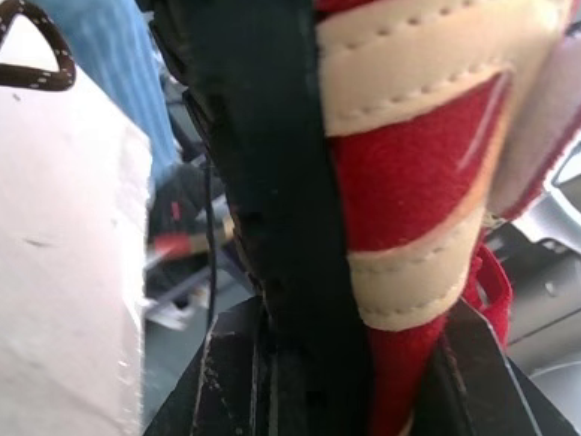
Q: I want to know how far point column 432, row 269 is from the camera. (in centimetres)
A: about 6.2 cm
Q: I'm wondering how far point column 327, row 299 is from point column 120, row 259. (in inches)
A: about 17.6 in
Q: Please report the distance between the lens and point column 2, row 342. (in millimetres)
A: about 326 mm
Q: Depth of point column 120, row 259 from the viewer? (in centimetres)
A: about 48.9 cm
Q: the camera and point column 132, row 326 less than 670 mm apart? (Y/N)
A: Y
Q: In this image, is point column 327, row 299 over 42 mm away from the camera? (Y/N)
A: Y
